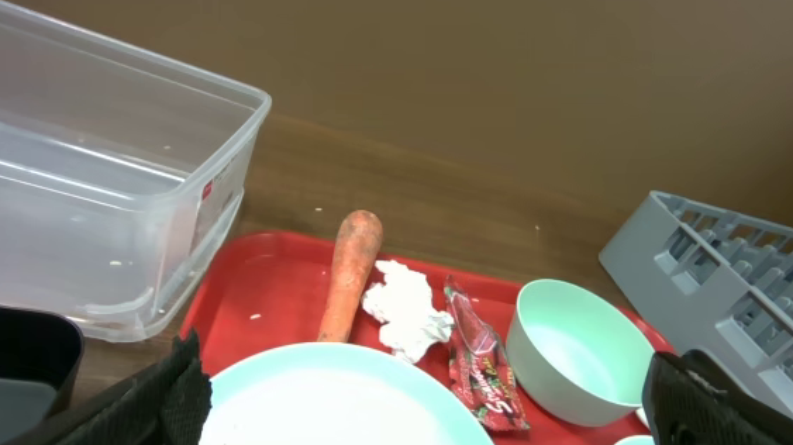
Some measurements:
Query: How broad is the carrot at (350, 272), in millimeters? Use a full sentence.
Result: The carrot at (350, 272) is approximately 25 mm in width.
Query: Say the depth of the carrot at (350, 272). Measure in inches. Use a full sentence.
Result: The carrot at (350, 272) sits 12.8 in from the camera.
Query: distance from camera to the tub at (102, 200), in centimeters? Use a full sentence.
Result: The distance between the lens and the tub at (102, 200) is 20.4 cm.
